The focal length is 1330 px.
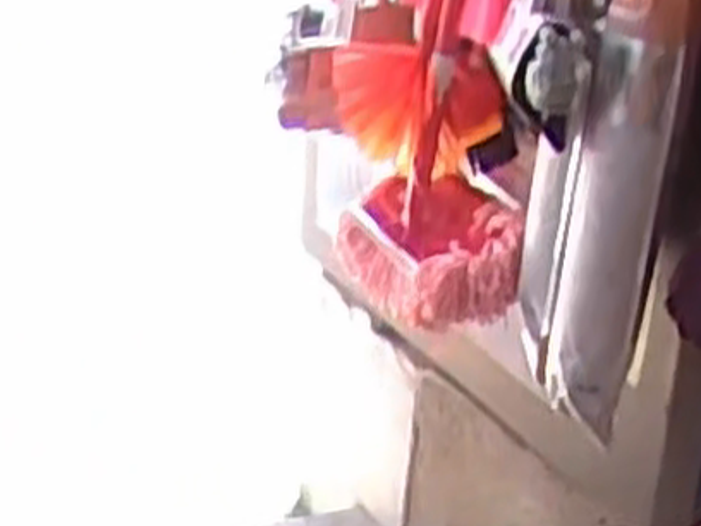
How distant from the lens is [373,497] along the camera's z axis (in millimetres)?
2838

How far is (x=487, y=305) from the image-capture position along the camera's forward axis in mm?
1595

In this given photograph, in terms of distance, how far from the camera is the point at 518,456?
1.907 m

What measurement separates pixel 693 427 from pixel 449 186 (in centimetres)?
41.3

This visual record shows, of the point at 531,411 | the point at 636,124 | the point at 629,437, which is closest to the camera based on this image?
the point at 636,124

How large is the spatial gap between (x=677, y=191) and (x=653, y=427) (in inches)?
12.72

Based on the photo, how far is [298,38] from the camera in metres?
1.698

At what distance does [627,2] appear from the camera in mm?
1351

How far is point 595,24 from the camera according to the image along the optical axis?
143.1 centimetres

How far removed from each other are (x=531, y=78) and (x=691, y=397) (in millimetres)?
451

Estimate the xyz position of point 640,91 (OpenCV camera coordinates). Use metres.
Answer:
(0.282, -0.167, 1.331)

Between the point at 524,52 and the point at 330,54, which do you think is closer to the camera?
the point at 524,52

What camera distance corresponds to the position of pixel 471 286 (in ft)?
5.199

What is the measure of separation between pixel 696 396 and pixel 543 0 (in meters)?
0.506

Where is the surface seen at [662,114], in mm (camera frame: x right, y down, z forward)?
(304, -145, 1333)

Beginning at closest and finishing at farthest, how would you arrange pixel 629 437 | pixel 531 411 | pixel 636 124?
pixel 636 124 → pixel 629 437 → pixel 531 411

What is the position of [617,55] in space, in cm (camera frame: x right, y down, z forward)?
(26.1, -20.3, 133.8)

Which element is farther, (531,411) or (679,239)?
(531,411)

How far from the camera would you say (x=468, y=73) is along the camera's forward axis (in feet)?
5.192

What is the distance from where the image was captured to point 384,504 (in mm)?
2780

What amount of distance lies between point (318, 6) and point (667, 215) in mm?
597

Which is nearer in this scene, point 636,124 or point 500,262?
point 636,124

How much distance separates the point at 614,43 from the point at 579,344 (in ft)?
1.053
